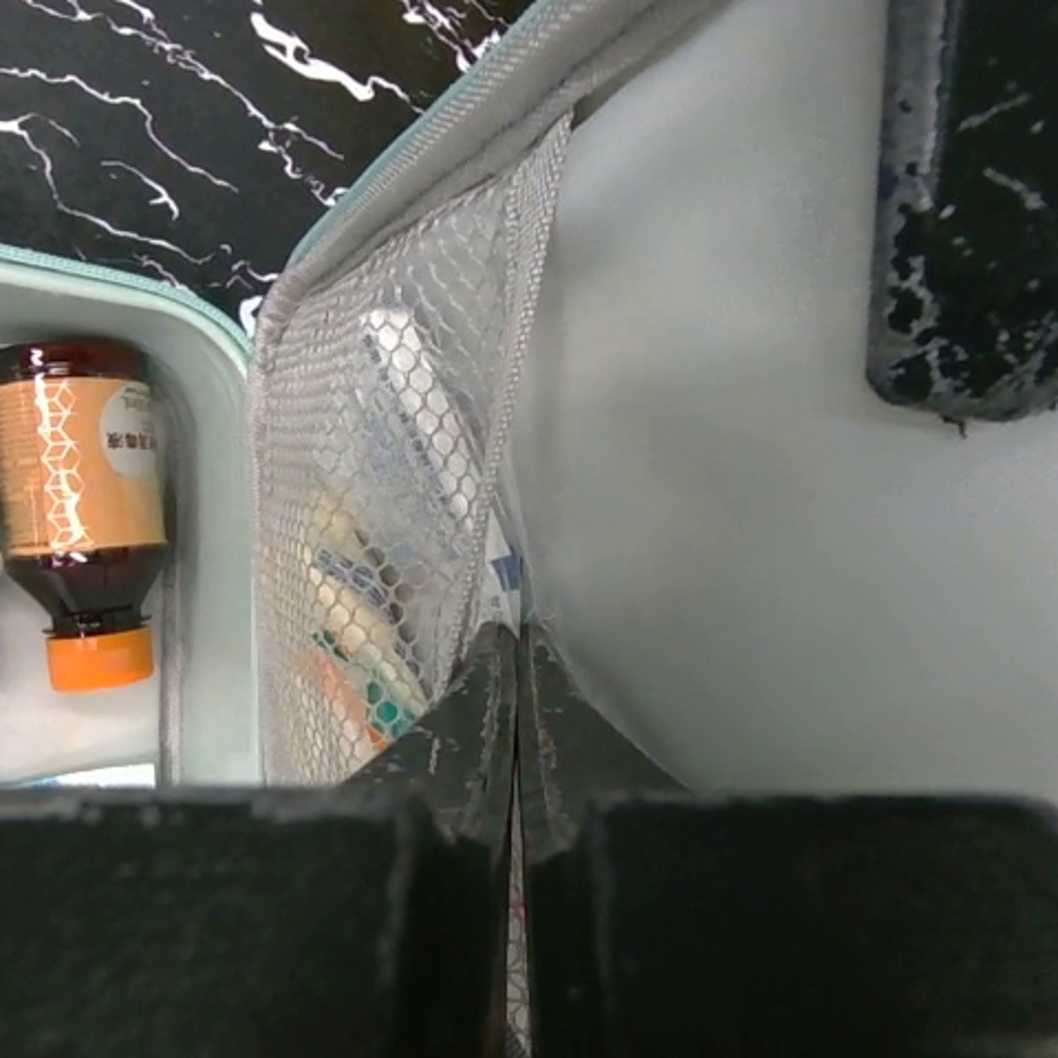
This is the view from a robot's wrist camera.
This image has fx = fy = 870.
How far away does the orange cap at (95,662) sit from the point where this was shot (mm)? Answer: Its depth is about 250 mm.
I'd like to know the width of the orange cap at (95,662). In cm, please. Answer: Roughly 1.5 cm.
